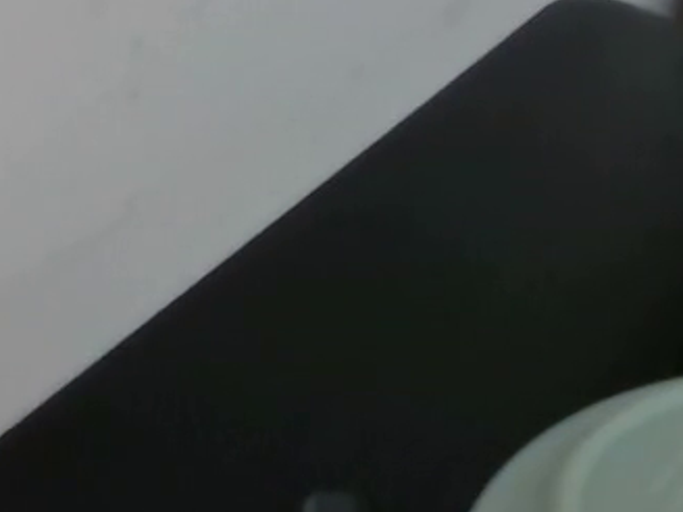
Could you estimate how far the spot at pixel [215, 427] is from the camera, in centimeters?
40.3 cm.
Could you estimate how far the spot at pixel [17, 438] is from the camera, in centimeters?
39.0 cm.
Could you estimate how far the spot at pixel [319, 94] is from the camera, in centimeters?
47.5 cm.
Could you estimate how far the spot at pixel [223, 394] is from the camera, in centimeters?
41.5 cm.
